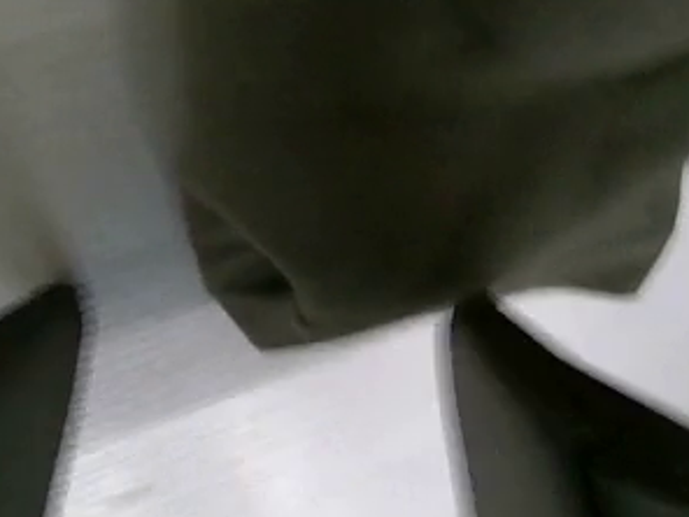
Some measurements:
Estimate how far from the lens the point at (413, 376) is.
About 8.4 in.

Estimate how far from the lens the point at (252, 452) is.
About 8.2 in.

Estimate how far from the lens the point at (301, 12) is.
About 4.6 in.

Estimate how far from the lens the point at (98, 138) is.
About 4.9 in.

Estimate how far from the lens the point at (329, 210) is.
About 5.3 in.

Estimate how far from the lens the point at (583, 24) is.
About 4.8 in.

